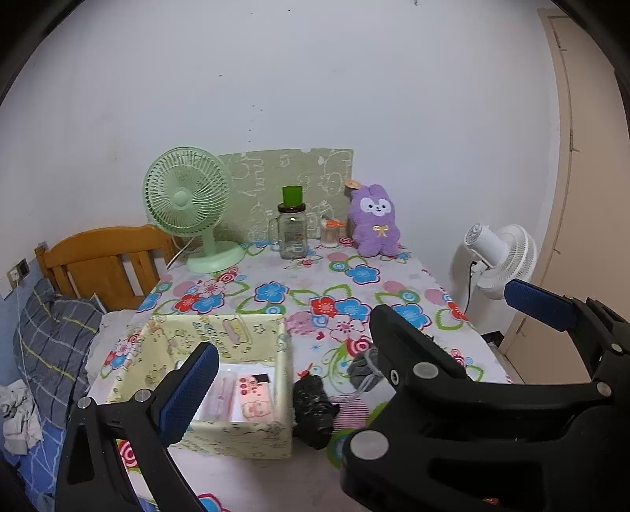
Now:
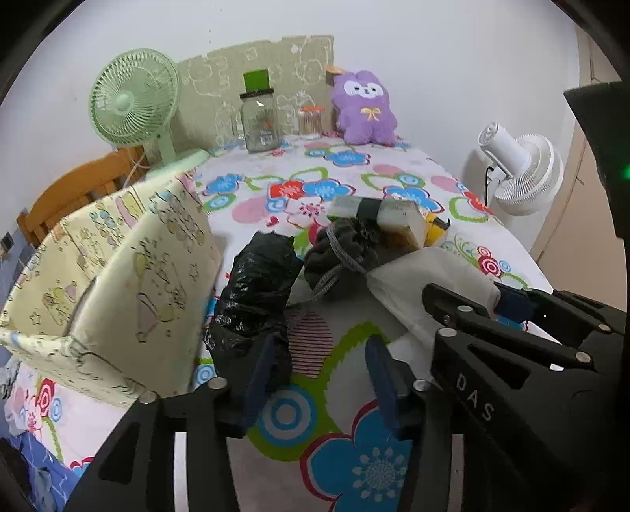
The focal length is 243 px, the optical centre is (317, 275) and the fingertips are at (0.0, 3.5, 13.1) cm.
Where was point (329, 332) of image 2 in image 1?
[366, 407]
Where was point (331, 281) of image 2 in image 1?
[368, 382]
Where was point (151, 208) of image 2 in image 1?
[282, 347]
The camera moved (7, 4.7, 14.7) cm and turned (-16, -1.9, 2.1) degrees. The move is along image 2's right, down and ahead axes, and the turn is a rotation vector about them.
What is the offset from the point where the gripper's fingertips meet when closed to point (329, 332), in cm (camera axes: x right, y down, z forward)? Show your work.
In image 1: (366, 407)
Lens distortion: too large to triangulate
Depth by eye ≈ 16.6 cm
Right of the camera = (x − centre x) × depth / focal length = (329 − 317) × 16.6 / 243 = 0.8 cm
Down from the camera = (y − centre y) × depth / focal length = (332 − 275) × 16.6 / 243 = 3.9 cm
From the fingertips = (right, down, depth) − fingertips = (0.8, 3.9, 16.6) − (0.0, 3.5, 13.1) = (0.8, 0.4, 3.5) cm
Between the fingers? no
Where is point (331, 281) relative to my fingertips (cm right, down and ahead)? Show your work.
In image 1: (368, 382)
Lens distortion: too large to triangulate
Depth by eye ≈ 16.8 cm
Right of the camera = (x − centre x) × depth / focal length = (331 − 317) × 16.8 / 243 = 1.0 cm
Down from the camera = (y − centre y) × depth / focal length = (281 − 275) × 16.8 / 243 = 0.4 cm
From the fingertips = (right, down, depth) − fingertips = (1.0, 0.4, 16.8) − (0.0, 3.5, 13.1) = (1.0, -3.1, 3.7) cm
Between the fingers? no
